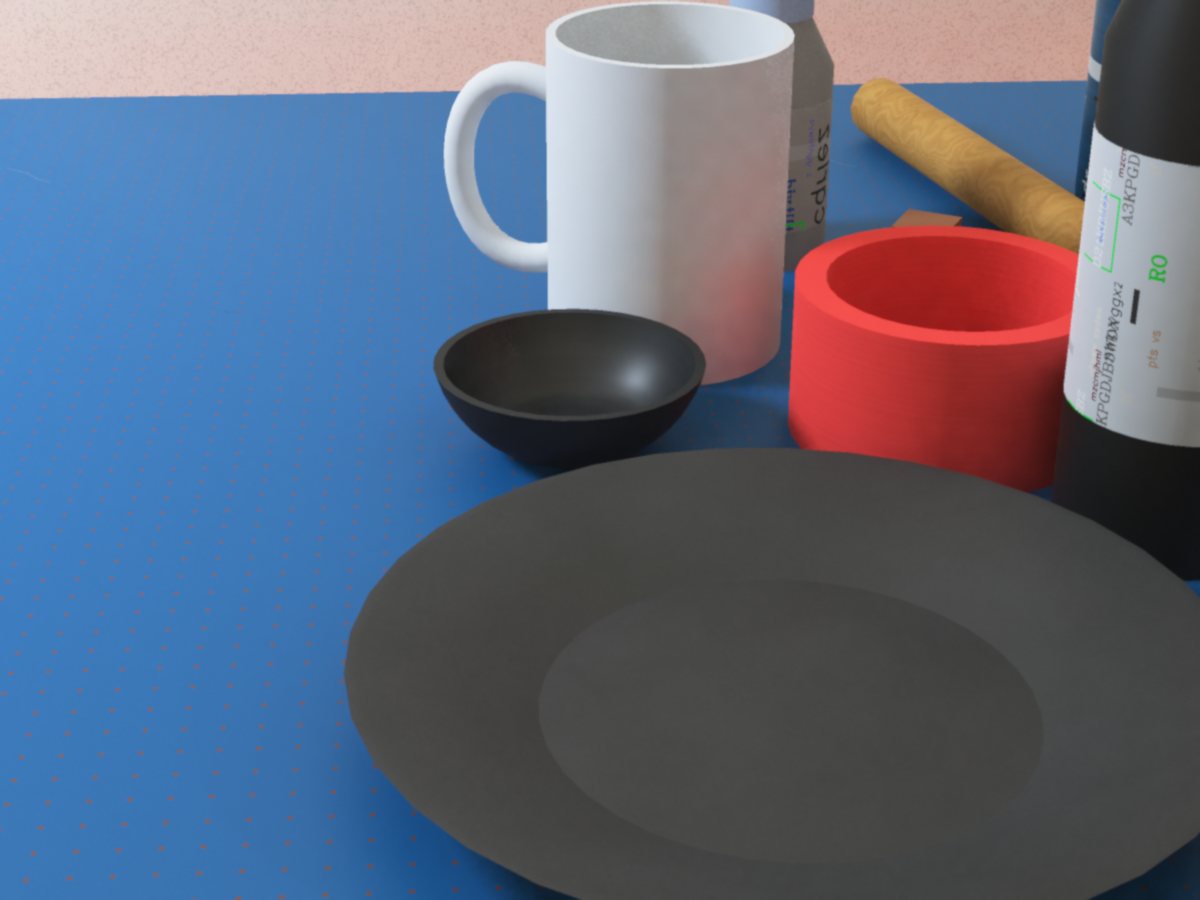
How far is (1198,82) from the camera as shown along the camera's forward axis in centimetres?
49.0

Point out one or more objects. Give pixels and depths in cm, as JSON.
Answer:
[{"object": "plate", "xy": [786, 684], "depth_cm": 49.5}]

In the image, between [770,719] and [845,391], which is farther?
[845,391]

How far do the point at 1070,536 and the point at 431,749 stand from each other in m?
0.184

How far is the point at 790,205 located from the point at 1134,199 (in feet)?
0.767

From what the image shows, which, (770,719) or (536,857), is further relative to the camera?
(770,719)

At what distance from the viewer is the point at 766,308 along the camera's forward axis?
66.3 cm

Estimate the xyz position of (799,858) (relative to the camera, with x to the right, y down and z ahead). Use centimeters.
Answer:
(4.2, 8.7, 43.6)

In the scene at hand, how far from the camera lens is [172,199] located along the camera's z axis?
0.813 m

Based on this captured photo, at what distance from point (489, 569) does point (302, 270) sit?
25.5cm

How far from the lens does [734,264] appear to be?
0.644 metres

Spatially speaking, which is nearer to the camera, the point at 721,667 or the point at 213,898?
the point at 213,898

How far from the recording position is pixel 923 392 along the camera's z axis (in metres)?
0.577

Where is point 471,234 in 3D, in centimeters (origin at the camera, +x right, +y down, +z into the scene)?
(-4.3, -7.2, 68.7)

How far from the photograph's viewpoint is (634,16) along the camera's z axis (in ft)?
2.222

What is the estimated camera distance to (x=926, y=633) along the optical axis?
516 millimetres

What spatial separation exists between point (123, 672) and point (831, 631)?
0.579ft

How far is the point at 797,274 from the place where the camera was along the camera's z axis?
2.017ft
